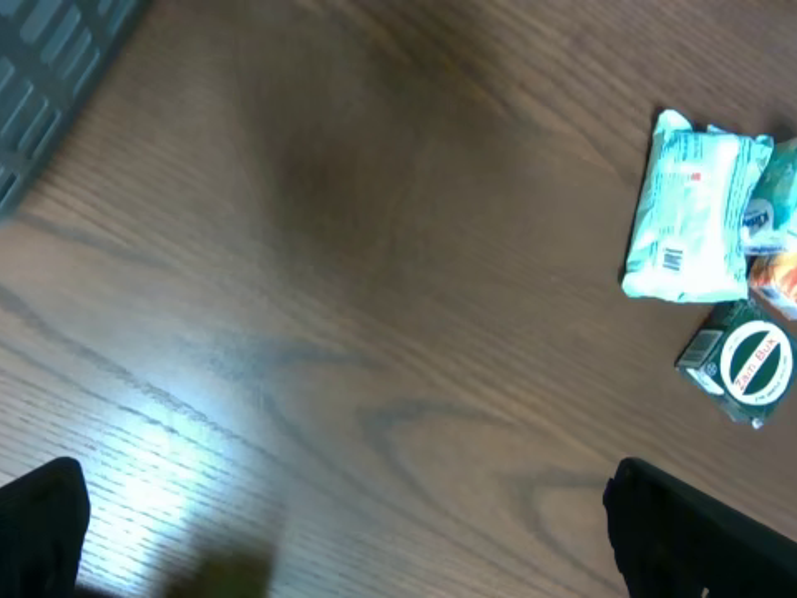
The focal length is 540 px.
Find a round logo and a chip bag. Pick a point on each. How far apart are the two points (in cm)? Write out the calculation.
Round logo: pixel (757, 349), depth ≈ 35.7 cm
Chip bag: pixel (688, 268), depth ≈ 34.4 cm
Difference in the image plane ≈ 7.7 cm
Depth difference = 35.7 − 34.4 = 1.3 cm
Total distance = √(difference in the image plane² + depth difference²) = √(7.7² + 1.3²) = 7.8 cm
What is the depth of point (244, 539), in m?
0.332
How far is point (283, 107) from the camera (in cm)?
33.0
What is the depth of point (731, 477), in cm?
38.2
